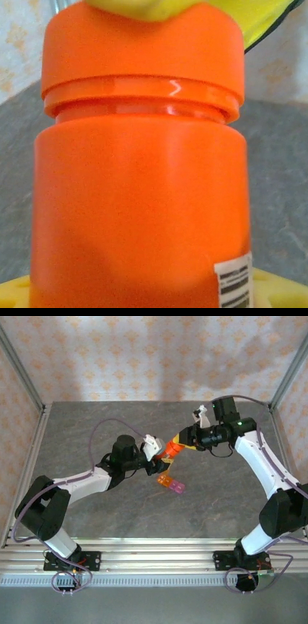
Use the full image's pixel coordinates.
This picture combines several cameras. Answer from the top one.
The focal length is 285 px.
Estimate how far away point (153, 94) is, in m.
0.053
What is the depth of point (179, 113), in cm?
5.5
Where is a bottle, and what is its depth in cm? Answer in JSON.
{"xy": [138, 216], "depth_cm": 5.0}
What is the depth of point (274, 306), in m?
0.066
